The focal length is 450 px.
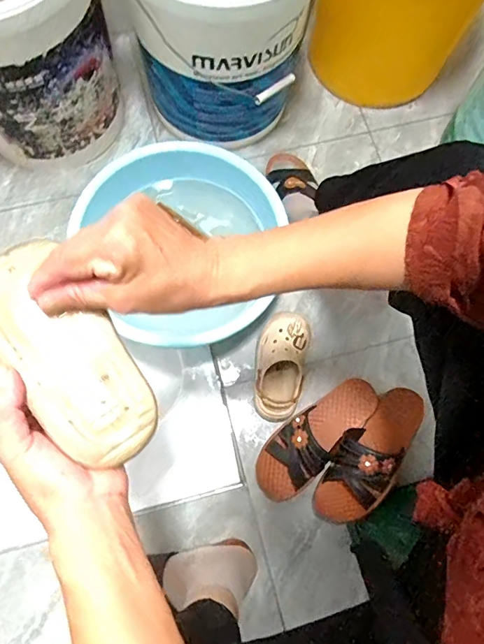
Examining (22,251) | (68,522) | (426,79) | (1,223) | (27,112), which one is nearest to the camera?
(68,522)

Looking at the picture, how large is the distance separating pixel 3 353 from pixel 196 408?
1.541 feet

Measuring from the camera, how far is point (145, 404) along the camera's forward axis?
31.1 centimetres

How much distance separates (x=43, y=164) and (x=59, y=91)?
198 mm

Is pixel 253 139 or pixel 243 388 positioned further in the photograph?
pixel 253 139

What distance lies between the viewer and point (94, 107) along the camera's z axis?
722 mm

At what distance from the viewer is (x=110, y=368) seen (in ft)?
1.017

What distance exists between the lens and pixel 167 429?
0.726m

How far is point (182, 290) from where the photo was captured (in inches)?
11.49

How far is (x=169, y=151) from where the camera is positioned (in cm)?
72.0

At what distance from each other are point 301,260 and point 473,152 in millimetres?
205

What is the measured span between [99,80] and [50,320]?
543mm

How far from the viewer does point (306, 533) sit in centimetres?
69.8

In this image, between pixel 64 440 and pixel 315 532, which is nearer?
pixel 64 440

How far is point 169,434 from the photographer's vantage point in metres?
0.724

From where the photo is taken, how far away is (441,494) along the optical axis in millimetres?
376

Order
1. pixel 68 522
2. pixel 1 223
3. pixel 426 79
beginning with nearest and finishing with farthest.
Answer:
pixel 68 522, pixel 1 223, pixel 426 79

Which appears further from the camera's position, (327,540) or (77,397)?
(327,540)

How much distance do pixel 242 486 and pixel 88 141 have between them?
62.4 cm

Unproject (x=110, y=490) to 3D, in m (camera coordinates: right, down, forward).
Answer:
(-0.087, 0.112, 0.301)

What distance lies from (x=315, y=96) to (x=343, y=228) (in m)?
0.660

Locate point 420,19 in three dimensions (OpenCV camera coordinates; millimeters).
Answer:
(288, -489, 730)

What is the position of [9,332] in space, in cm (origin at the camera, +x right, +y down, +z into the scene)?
(-15.3, 0.7, 29.7)
